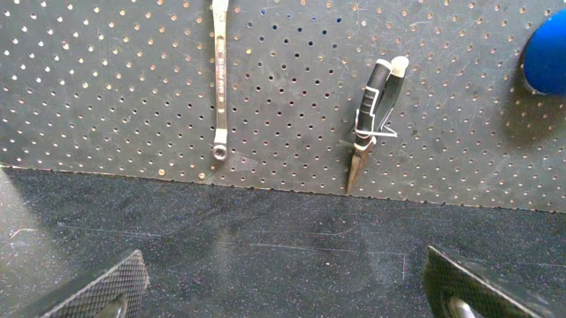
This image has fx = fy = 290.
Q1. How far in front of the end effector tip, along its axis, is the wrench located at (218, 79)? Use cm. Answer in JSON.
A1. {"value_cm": 24.7}

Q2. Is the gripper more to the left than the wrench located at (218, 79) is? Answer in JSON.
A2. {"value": false}

